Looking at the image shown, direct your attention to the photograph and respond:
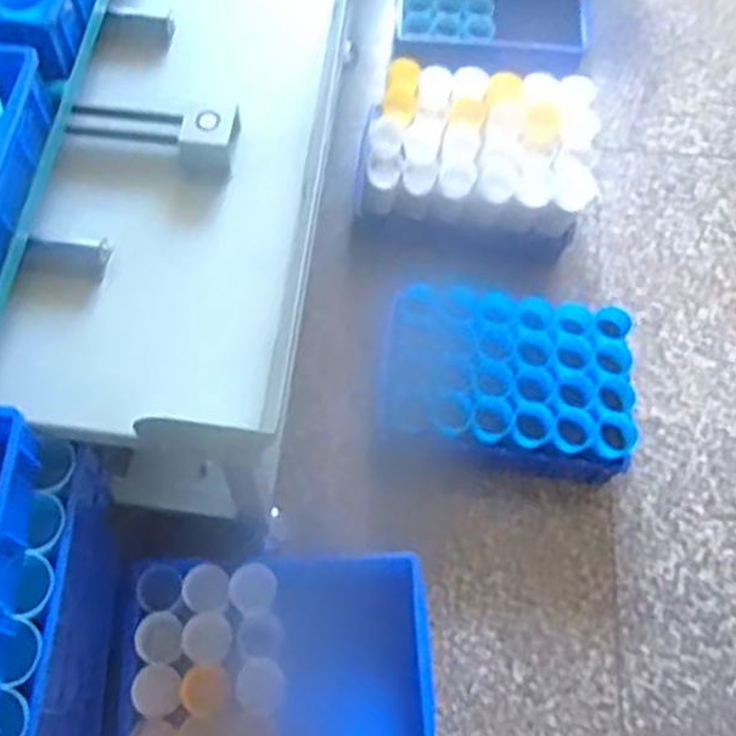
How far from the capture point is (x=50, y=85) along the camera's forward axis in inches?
35.19

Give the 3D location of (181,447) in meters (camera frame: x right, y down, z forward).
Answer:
(-0.285, 0.120, 1.268)

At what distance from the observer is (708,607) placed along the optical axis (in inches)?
54.04

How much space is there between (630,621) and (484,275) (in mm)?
594

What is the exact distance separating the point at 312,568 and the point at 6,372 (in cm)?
52.2

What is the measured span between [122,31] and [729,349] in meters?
1.166

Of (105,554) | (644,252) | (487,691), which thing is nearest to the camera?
(105,554)

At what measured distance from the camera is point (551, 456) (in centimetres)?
132.6

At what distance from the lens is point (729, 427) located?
4.888 feet

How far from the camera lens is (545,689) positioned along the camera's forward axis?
1.321 meters

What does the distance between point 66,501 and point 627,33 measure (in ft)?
4.903

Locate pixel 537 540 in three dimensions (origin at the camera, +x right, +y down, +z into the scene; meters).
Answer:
(0.271, 0.277, 1.389)

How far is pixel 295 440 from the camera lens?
4.818 ft

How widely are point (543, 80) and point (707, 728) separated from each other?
105.9 cm

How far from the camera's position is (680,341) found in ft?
5.084

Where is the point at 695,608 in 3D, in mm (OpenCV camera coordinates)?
(511, 375, 1372)

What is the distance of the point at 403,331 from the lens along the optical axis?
1.441 meters

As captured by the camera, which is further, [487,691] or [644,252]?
[644,252]

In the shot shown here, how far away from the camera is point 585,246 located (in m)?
1.623

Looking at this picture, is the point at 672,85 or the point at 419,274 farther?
the point at 672,85

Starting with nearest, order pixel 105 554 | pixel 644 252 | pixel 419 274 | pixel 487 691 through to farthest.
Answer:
pixel 105 554 < pixel 487 691 < pixel 419 274 < pixel 644 252

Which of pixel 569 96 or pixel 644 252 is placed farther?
pixel 644 252

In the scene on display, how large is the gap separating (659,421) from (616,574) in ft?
0.931
